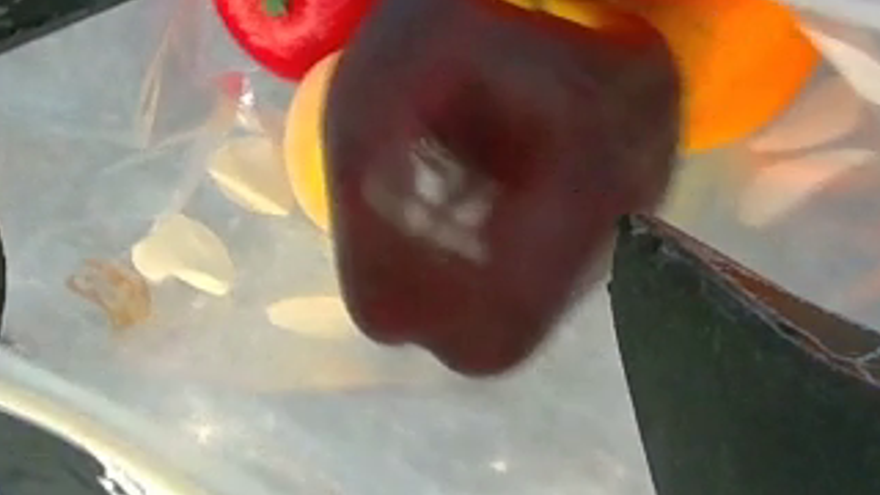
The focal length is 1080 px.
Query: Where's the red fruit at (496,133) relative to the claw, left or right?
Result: For the red fruit at (496,133), it's right.
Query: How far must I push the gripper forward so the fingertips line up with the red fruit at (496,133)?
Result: 47mm or so.
